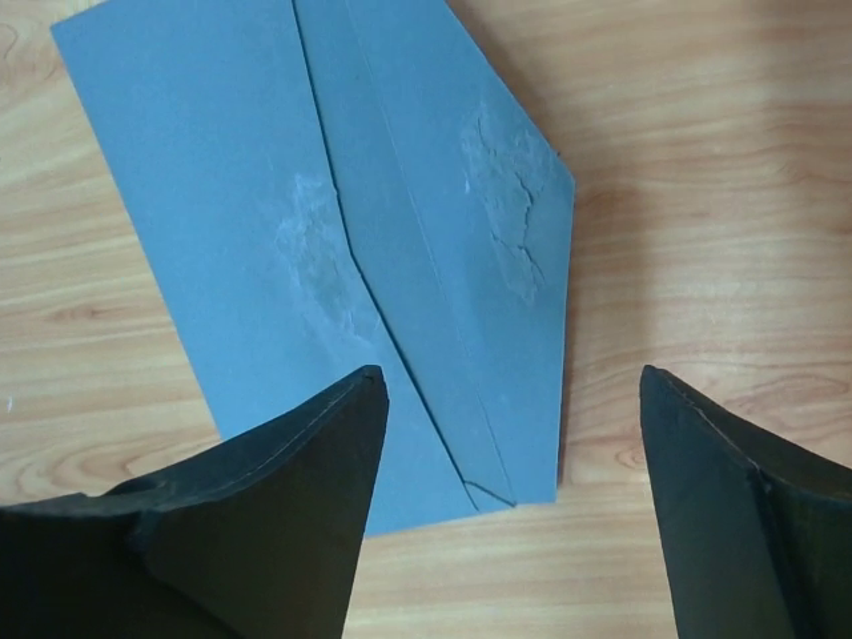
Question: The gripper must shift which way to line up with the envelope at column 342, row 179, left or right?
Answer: Left.

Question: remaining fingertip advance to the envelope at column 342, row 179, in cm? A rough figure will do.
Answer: 9 cm.

